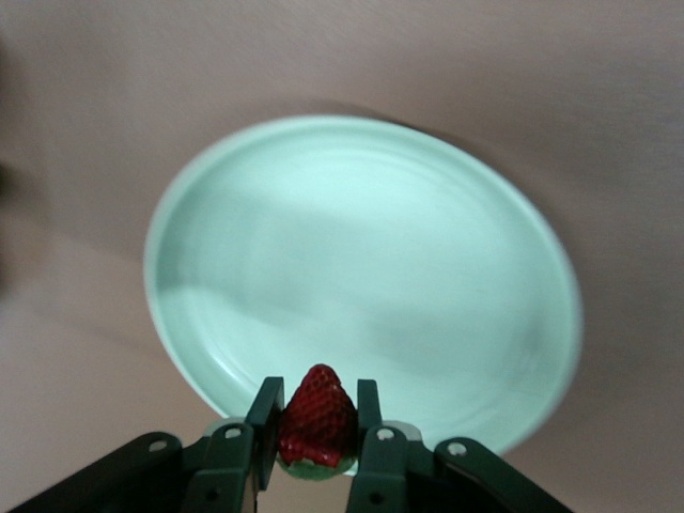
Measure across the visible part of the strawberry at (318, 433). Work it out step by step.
Physical size ~ 3.8 cm
Opposite edges: (318, 364), (318, 479)
Size in the image = 479 - 364 = 115 px
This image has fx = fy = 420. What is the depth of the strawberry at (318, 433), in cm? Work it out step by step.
Distance from the camera = focal length * physical size / size in the image = 420 * 3.8 / 115 = 13.9 cm
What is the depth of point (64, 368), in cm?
29.8
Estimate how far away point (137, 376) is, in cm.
28.3
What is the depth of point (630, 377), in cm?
20.1
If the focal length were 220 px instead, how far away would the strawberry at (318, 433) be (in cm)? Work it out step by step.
Distance from the camera = focal length * physical size / size in the image = 220 * 3.8 / 115 = 7.3 cm
